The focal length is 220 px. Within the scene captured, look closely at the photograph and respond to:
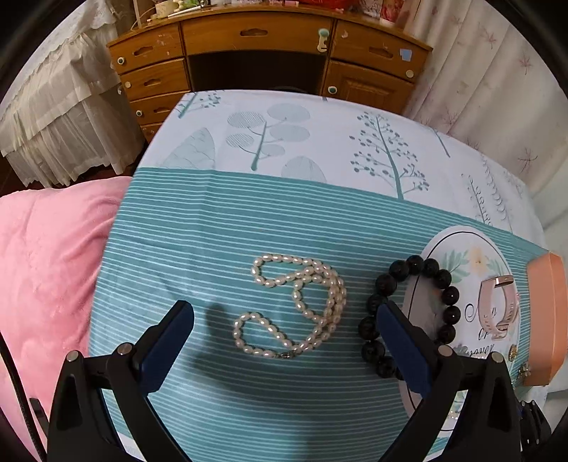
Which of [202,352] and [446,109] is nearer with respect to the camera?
[202,352]

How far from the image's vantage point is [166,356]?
0.076 metres

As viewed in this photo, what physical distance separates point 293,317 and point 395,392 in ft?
0.307

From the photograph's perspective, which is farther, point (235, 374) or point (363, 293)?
point (363, 293)

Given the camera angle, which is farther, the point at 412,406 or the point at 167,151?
the point at 167,151

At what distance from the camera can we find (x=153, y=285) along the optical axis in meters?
0.129

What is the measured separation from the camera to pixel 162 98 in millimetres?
664

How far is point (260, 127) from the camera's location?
7.47 inches

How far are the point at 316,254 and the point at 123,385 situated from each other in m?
0.130

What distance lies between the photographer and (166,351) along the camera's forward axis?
3.02 inches

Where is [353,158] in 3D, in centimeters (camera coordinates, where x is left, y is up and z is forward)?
(-6.4, 7.5, 18.1)

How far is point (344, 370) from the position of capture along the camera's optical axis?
0.381ft

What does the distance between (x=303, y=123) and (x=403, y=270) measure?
6.45 inches

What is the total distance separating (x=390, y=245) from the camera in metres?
0.151

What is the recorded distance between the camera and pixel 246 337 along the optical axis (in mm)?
122

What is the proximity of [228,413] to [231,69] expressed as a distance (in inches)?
44.77

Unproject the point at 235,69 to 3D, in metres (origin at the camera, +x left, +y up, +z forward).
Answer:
(0.216, 0.784, 0.758)

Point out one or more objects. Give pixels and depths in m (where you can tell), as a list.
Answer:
- pink quilt [46, 270]
- wooden desk [270, 53]: 0.535 m
- pearl necklace [302, 306]
- black bead bracelet [408, 313]
